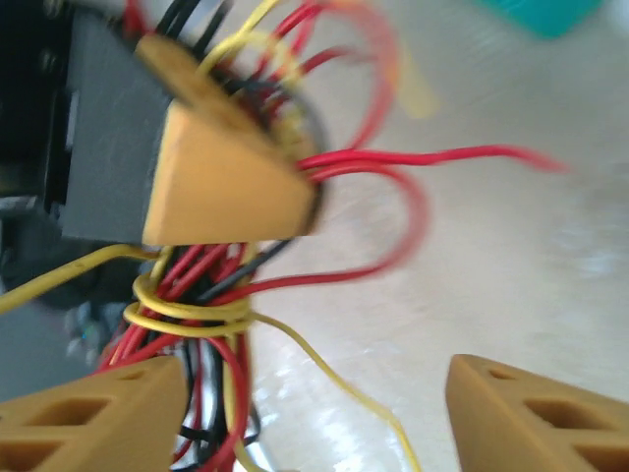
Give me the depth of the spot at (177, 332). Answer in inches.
4.4

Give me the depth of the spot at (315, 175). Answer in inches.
4.1

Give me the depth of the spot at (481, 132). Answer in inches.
13.5

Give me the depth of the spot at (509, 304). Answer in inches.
11.7

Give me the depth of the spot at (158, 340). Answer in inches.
4.7

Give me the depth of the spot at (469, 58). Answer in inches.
14.4

